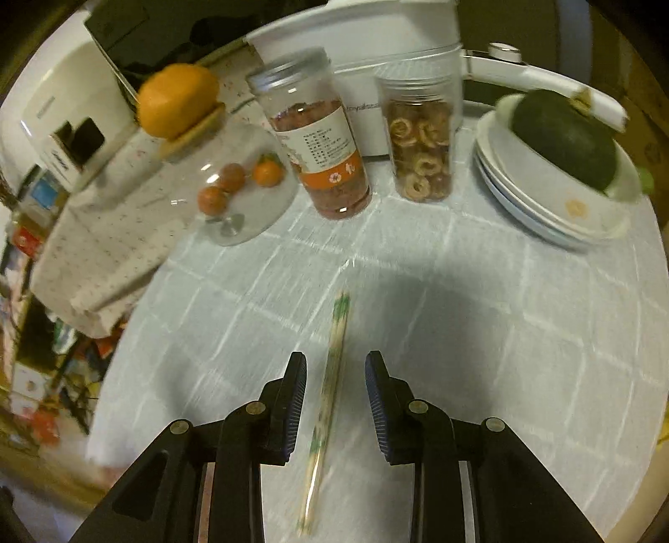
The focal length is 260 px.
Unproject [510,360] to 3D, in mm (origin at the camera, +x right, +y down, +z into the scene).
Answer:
(116, 45, 140)

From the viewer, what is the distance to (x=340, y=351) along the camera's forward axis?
178mm

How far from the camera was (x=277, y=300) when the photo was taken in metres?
0.21

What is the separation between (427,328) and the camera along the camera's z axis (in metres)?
0.17

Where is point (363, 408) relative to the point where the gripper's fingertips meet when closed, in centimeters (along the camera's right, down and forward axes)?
(1.7, 3.9, 2.8)

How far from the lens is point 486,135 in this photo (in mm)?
165

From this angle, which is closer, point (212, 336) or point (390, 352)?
point (390, 352)

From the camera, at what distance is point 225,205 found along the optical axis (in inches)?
9.21

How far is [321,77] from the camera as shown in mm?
119

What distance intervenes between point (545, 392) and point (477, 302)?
0.276 ft

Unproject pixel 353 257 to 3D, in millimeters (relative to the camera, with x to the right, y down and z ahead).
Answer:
(14, -30, 208)

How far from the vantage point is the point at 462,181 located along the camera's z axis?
0.687 ft

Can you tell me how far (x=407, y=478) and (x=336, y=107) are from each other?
0.25 m

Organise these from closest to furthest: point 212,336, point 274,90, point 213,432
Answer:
1. point 213,432
2. point 274,90
3. point 212,336

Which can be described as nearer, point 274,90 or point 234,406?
point 274,90

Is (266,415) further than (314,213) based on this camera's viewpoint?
No

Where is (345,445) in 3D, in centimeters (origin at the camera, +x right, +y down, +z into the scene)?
(0.6, 10.1, 14.9)

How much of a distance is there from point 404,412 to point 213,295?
22.0 cm

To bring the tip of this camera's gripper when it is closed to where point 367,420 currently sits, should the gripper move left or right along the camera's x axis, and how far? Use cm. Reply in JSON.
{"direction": "right", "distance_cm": 1.9}

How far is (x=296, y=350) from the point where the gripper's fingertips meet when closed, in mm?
67

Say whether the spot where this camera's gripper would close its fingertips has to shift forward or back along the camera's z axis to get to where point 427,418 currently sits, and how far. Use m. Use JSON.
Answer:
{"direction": "back", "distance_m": 0.058}

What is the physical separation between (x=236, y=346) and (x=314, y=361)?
0.242 ft

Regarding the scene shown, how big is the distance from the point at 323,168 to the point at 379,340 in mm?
131

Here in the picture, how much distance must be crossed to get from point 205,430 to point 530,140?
23.6 cm

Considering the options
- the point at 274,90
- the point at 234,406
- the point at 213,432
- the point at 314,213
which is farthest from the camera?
the point at 314,213

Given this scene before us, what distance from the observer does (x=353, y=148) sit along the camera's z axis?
17.4 cm

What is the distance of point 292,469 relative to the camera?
0.15 metres
